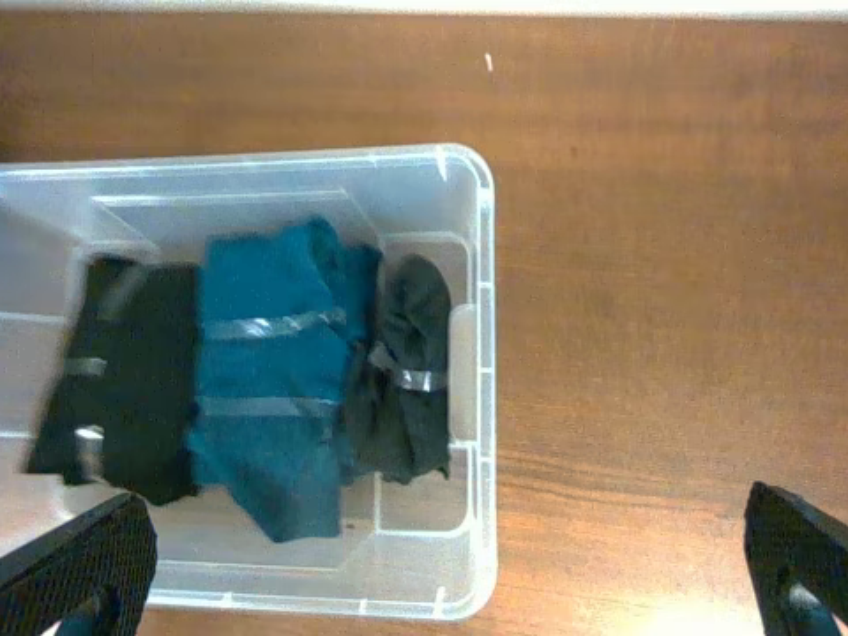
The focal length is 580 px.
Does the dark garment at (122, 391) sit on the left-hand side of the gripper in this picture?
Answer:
Yes.
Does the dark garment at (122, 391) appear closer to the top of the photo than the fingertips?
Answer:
Yes.
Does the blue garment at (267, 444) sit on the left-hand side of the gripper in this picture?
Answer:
Yes.
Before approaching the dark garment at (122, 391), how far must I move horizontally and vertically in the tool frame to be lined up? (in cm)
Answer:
23.1 cm left; 15.9 cm down.
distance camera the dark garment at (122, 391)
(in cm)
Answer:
43.0 cm.
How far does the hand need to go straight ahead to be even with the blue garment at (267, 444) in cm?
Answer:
26.7 cm.
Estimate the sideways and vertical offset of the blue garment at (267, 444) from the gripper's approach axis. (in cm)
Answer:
11.7 cm left; 18.7 cm down.
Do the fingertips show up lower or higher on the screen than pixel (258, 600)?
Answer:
Higher.
